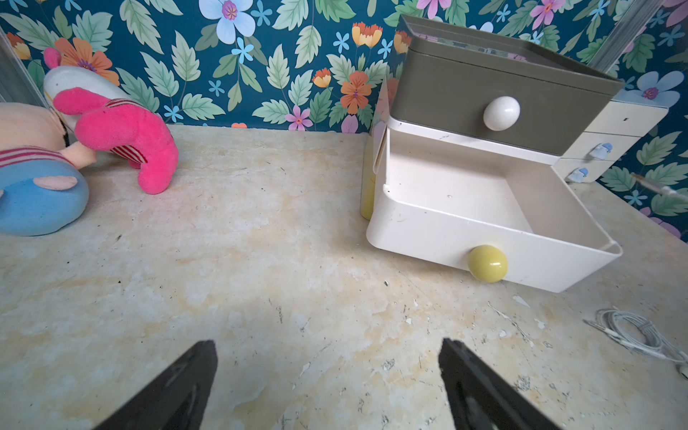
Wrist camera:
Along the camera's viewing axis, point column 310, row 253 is 308 mm out.
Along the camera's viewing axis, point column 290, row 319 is 249 mm out.
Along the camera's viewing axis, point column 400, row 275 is 307 mm out.
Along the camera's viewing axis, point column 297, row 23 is 440 mm out.
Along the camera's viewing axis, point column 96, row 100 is 289 mm out.
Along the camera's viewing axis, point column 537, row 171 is 290 mm out.
